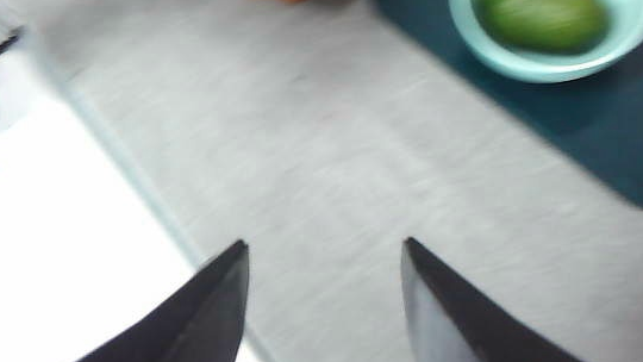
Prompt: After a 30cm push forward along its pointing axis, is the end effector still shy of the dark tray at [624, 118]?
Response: Nope

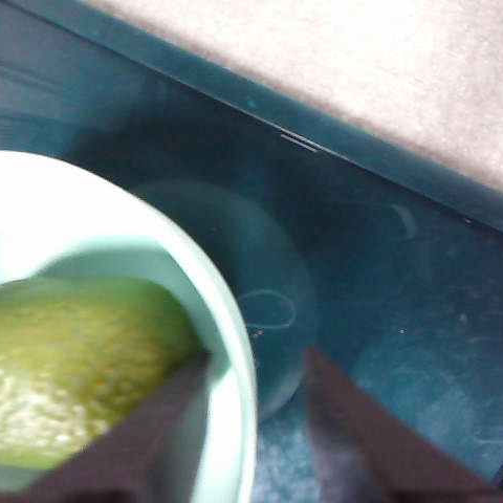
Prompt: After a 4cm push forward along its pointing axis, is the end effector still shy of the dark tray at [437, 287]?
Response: Nope

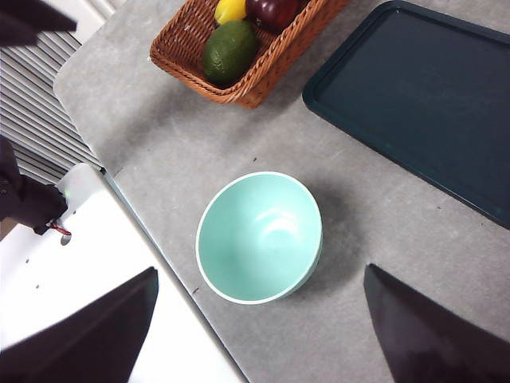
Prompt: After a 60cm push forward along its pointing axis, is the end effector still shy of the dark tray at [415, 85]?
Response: Nope

